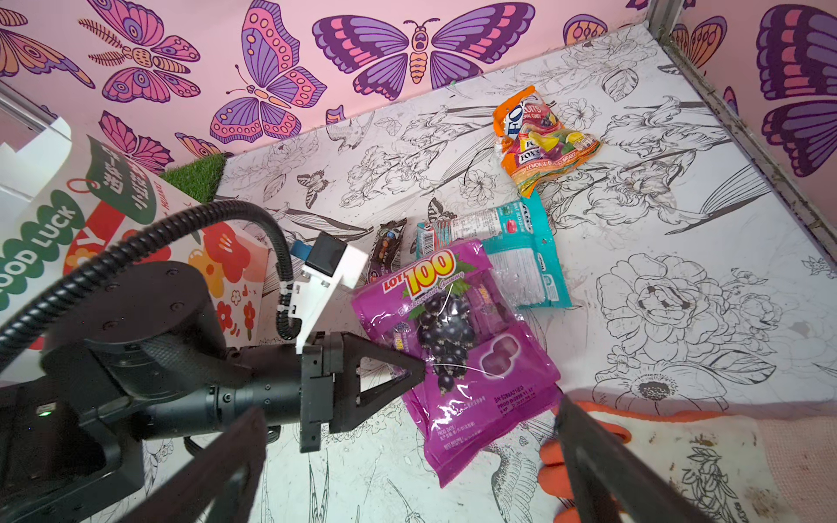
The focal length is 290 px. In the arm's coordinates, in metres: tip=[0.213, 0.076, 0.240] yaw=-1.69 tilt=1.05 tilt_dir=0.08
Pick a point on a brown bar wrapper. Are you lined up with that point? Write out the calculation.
Brown bar wrapper: pixel (385, 249)
Where the gripper would land if it went straight down: (486, 441)
Gap right in the image ~ -0.108 m
Gap up in the image ~ 0.206 m
Image right, in the arm's axes = (cos(yaw), sin(yaw)) = (cos(-1.69), sin(-1.69)) = (-0.119, -0.993)
Image up, in the arm's axes = (-sin(yaw), cos(yaw)) = (0.993, -0.119)
Move = gap right * image right + gap up * image up = -0.108 * (-0.119, -0.993) + 0.206 * (0.993, -0.119) = (0.217, 0.083) m
New position = tip + move = (0.213, 0.076) + (0.217, 0.083) = (0.430, 0.159) m
Distance to move = sqrt(0.217**2 + 0.083**2) = 0.232 m
Lined up (within 0.02 m)? 0.232 >= 0.02, so no
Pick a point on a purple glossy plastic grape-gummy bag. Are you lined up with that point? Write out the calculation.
Purple glossy plastic grape-gummy bag: pixel (457, 344)
Where the gripper would land if it went straight down: (486, 441)
Gap right in the image ~ -0.011 m
Gap up in the image ~ 0.063 m
Image right, in the arm's axes = (cos(yaw), sin(yaw)) = (cos(-1.69), sin(-1.69)) = (-0.119, -0.993)
Image up, in the arm's axes = (-sin(yaw), cos(yaw)) = (0.993, -0.119)
Move = gap right * image right + gap up * image up = -0.011 * (-0.119, -0.993) + 0.063 * (0.993, -0.119) = (0.064, 0.003) m
New position = tip + move = (0.213, 0.076) + (0.064, 0.003) = (0.277, 0.079) m
Distance to move = sqrt(0.064**2 + 0.003**2) = 0.064 m
Lined up (within 0.02 m)? 0.064 >= 0.02, so no
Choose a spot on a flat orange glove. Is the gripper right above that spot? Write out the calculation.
Flat orange glove: pixel (689, 453)
Where the gripper would land if it went straight down: (486, 441)
Gap right in the image ~ 0.146 m
Gap up in the image ~ -0.007 m
Image right, in the arm's axes = (cos(yaw), sin(yaw)) = (cos(-1.69), sin(-1.69)) = (-0.119, -0.993)
Image up, in the arm's axes = (-sin(yaw), cos(yaw)) = (0.993, -0.119)
Move = gap right * image right + gap up * image up = 0.146 * (-0.119, -0.993) + (-0.007) * (0.993, -0.119) = (-0.024, -0.144) m
New position = tip + move = (0.213, 0.076) + (-0.024, -0.144) = (0.189, -0.068) m
Distance to move = sqrt((-0.024)**2 + (-0.144)**2) = 0.146 m
Lined up (within 0.02 m)? 0.146 >= 0.02, so no
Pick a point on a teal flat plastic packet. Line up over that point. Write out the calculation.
Teal flat plastic packet: pixel (521, 258)
Where the gripper would land if it went straight down: (486, 441)
Gap right in the image ~ 0.056 m
Gap up in the image ~ 0.165 m
Image right, in the arm's axes = (cos(yaw), sin(yaw)) = (cos(-1.69), sin(-1.69)) = (-0.119, -0.993)
Image up, in the arm's axes = (-sin(yaw), cos(yaw)) = (0.993, -0.119)
Move = gap right * image right + gap up * image up = 0.056 * (-0.119, -0.993) + 0.165 * (0.993, -0.119) = (0.157, -0.075) m
New position = tip + move = (0.213, 0.076) + (0.157, -0.075) = (0.370, 0.001) m
Distance to move = sqrt(0.157**2 + (-0.075)**2) = 0.174 m
Lined up before moving (within 0.02 m)? 0.174 >= 0.02, so no
